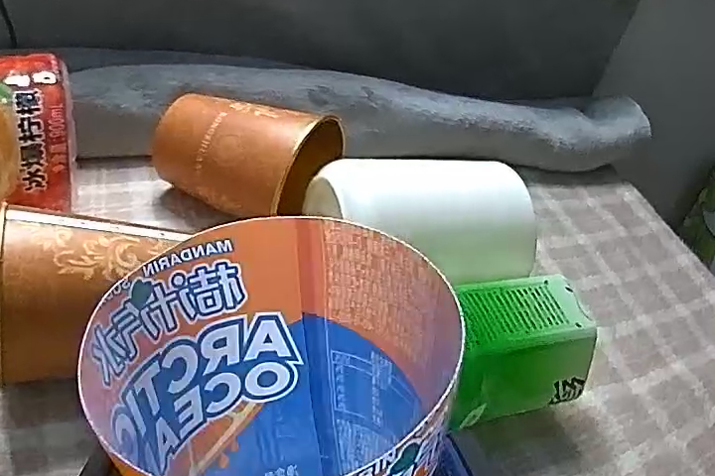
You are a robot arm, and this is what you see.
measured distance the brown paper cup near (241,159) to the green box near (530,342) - 0.155 m
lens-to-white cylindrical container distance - 0.260 m
